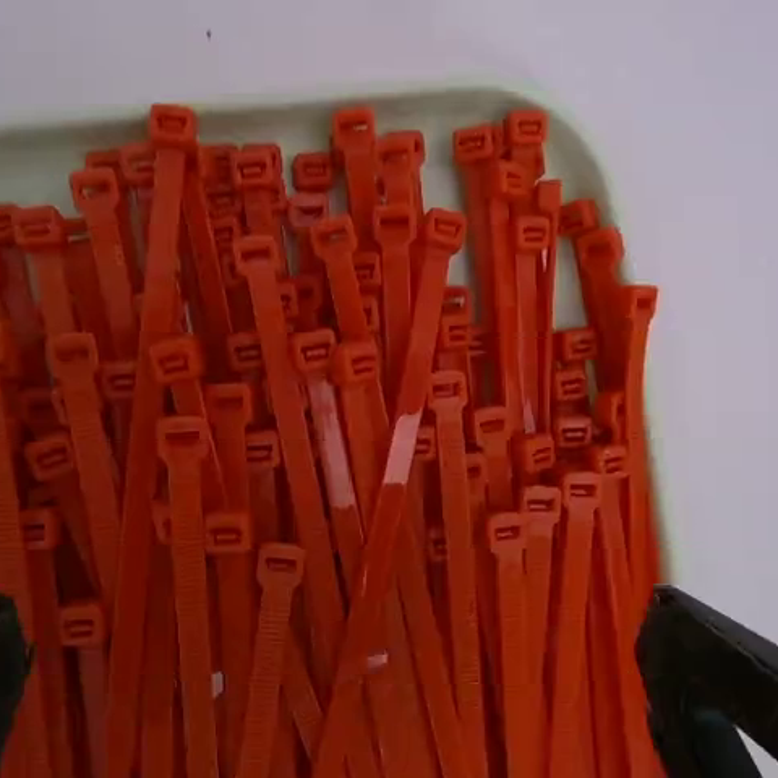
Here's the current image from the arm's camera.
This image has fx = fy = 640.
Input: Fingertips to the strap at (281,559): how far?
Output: 3.7 cm
